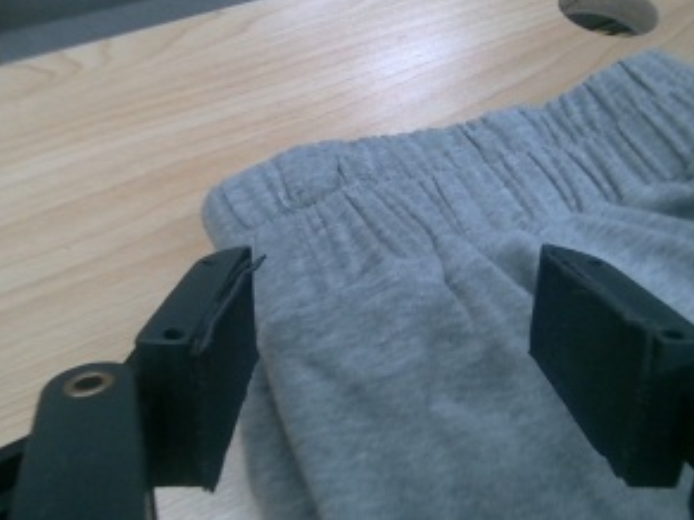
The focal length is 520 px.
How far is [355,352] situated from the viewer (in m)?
0.095

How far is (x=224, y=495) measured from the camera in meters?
0.133

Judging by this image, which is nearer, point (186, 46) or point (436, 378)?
point (436, 378)

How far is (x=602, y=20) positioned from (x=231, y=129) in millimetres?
198

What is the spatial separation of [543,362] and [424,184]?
2.09 inches

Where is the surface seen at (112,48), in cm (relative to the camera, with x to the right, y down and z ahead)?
(-11.0, -10.0, 23.9)

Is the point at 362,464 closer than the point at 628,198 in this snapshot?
Yes

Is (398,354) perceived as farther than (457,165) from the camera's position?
No

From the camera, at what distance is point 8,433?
0.462 ft

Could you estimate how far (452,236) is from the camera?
0.112m

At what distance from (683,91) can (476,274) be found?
4.07 inches

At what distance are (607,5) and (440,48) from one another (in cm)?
10.2

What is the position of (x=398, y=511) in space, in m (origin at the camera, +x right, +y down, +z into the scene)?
(0.008, 0.041, 0.085)

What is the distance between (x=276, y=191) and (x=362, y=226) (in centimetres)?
2.4

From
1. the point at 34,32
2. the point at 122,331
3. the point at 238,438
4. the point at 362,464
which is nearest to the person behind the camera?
the point at 362,464

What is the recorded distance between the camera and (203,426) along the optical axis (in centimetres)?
6.9

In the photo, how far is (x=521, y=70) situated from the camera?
9.13 inches

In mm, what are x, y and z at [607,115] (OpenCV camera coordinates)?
(79, -44, 157)

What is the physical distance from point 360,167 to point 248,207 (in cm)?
2.8

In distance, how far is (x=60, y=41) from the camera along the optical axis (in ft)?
4.045

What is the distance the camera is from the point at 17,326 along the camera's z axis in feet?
0.521

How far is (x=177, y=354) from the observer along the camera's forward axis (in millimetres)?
66

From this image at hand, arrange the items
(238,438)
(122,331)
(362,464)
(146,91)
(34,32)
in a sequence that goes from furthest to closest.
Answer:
(34,32) > (146,91) > (122,331) > (238,438) > (362,464)
